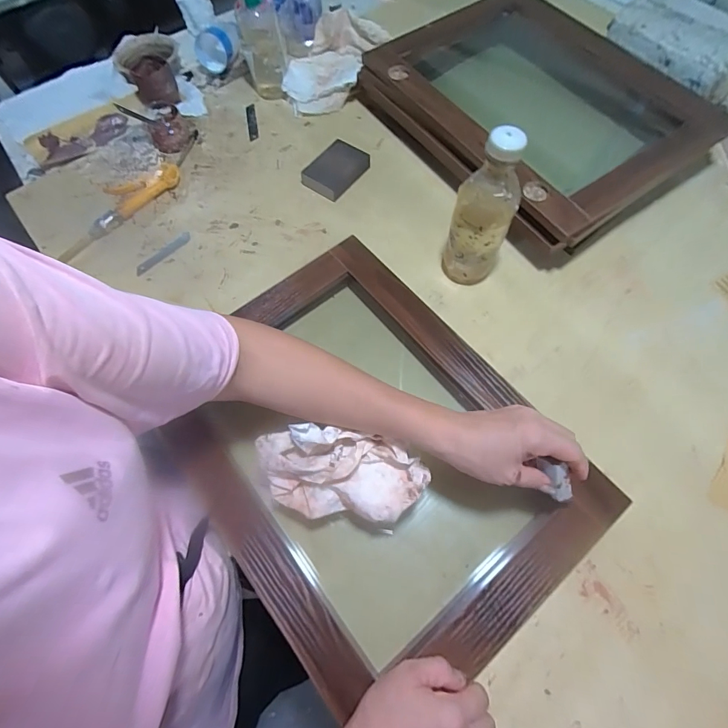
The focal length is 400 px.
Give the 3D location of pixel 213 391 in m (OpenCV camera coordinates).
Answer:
(-0.129, 0.023, 0.348)

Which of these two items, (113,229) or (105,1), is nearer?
(113,229)

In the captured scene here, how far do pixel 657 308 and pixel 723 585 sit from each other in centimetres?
34.5

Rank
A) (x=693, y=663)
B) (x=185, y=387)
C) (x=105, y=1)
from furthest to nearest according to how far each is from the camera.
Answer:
(x=105, y=1), (x=693, y=663), (x=185, y=387)

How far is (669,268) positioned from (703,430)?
251mm

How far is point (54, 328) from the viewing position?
22.8 cm

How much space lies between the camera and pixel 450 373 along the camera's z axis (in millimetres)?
486

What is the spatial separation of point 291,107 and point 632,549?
34.91 inches

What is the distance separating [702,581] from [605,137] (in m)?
0.960

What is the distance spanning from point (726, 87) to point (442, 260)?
0.549m

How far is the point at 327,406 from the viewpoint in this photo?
375 millimetres

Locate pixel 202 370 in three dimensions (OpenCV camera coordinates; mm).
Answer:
(-128, 5, 322)

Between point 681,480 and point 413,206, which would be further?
point 413,206

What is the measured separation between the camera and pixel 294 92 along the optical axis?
76.1 cm

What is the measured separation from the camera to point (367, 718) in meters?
0.320

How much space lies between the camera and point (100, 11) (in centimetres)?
114.9

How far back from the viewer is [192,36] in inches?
36.23

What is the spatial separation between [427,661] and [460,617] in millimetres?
50

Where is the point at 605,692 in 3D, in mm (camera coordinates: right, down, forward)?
(237, 321, 383)

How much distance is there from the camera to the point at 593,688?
1.261ft

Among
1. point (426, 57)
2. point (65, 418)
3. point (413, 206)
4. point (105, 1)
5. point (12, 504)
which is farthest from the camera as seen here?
point (105, 1)

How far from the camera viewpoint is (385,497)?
396 mm

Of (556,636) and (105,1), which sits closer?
(556,636)
